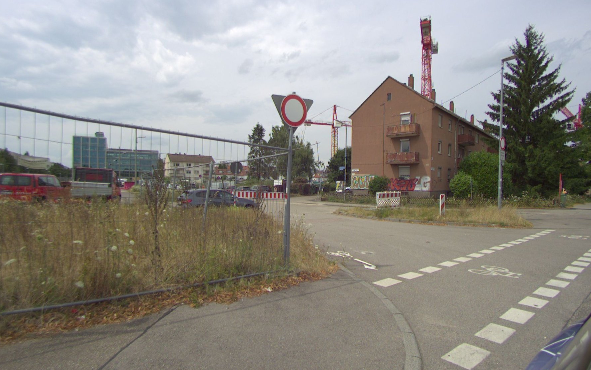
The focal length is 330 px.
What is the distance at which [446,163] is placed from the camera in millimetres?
36711

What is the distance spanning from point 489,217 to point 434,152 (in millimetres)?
21262

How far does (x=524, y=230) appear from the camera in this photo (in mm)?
12257

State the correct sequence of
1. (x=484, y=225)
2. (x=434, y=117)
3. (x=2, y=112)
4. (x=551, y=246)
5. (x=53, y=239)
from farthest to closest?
(x=434, y=117)
(x=484, y=225)
(x=551, y=246)
(x=53, y=239)
(x=2, y=112)

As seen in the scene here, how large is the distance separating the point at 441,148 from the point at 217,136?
36207 mm

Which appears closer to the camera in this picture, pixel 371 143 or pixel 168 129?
pixel 168 129

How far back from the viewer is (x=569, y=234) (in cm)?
1132

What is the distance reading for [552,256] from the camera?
24.8 ft

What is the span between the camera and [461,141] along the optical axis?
40.5m

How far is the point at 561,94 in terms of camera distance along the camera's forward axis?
3606 cm

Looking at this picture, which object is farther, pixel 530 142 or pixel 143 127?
pixel 530 142

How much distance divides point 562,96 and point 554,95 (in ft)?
2.69

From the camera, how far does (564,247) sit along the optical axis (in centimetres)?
888

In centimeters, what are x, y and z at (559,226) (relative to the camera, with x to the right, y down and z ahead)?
(1047, 157, 1344)

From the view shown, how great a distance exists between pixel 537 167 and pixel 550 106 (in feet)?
24.8

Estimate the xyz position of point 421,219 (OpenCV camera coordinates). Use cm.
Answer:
(561, 150, 1494)

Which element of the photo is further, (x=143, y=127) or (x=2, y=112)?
(x=143, y=127)

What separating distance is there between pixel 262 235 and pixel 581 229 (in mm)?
12513

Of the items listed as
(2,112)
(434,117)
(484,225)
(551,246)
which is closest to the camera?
(2,112)

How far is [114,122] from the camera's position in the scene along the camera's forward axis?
3411 millimetres

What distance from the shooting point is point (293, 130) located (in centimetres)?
6181

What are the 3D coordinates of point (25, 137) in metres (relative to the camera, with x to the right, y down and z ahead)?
(-2.43, -0.41, 2.91)

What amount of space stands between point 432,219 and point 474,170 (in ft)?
77.3
